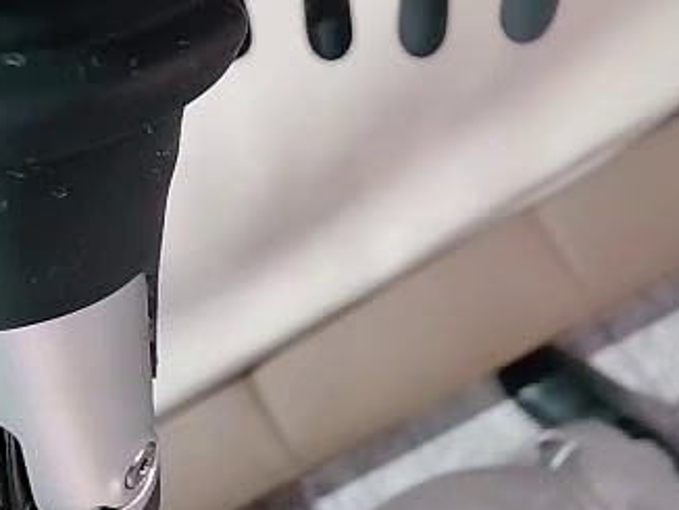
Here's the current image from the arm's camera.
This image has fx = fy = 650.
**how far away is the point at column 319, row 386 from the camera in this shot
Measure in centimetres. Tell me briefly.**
40.4 centimeters or so.

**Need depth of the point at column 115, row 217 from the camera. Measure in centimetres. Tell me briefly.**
The depth is 6.1 centimeters.

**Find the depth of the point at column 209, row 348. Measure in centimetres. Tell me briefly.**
Around 34.6 centimeters.

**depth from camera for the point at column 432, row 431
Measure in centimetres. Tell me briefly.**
Its depth is about 63.7 centimeters.

